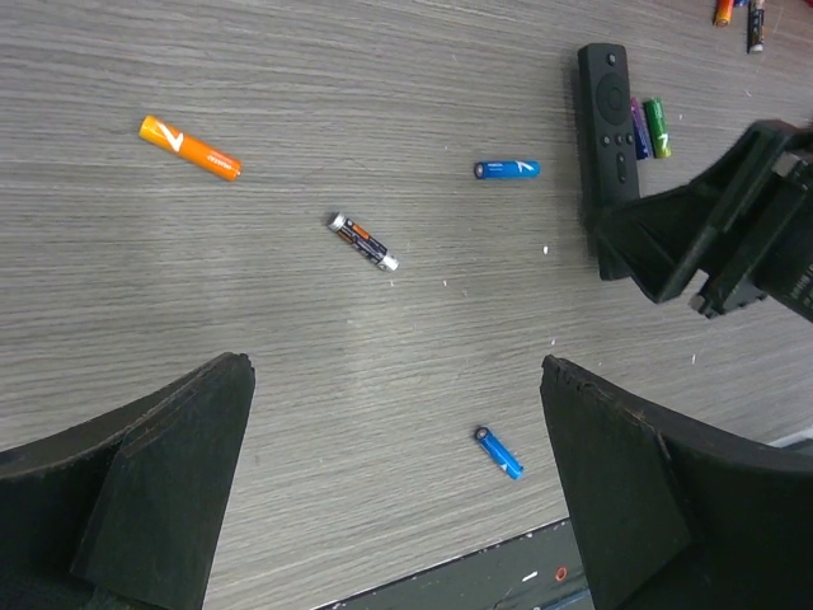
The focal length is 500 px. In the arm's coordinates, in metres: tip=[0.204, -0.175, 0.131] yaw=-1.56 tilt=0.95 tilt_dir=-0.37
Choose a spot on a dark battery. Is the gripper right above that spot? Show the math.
Dark battery: at (365, 243)
Going straight down, the gripper lands at: (290, 339)
Error right in the picture ≈ 0.037 m
Error up in the picture ≈ 0.049 m
Picture right, in the arm's axes = (cos(yaw), sin(yaw)) = (cos(-1.56), sin(-1.56)) = (0.011, -1.000)
Picture up, in the arm's axes = (-sin(yaw), cos(yaw)) = (1.000, 0.011)
Move = error right * picture right + error up * picture up = 0.037 * (0.011, -1.000) + 0.049 * (1.000, 0.011) = (0.049, -0.036) m
Goal = tip + move = (0.204, -0.175) + (0.049, -0.036) = (0.253, -0.211) m
Length of the move = sqrt(0.049^2 + (-0.036)^2) = 0.061 m
Lined up (within 0.02 m)? 0.061 >= 0.02, so no
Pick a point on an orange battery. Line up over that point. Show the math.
Orange battery: at (192, 149)
Going straight down, the gripper lands at: (290, 339)
Error right in the picture ≈ -0.046 m
Error up in the picture ≈ 0.087 m
Picture right, in the arm's axes = (cos(yaw), sin(yaw)) = (cos(-1.56), sin(-1.56)) = (0.011, -1.000)
Picture up, in the arm's axes = (-sin(yaw), cos(yaw)) = (1.000, 0.011)
Move = error right * picture right + error up * picture up = -0.046 * (0.011, -1.000) + 0.087 * (1.000, 0.011) = (0.086, 0.047) m
Goal = tip + move = (0.204, -0.175) + (0.086, 0.047) = (0.290, -0.128) m
Length of the move = sqrt(0.086^2 + 0.047^2) = 0.098 m
Lined up to begin with (within 0.02 m)? 0.098 >= 0.02, so no
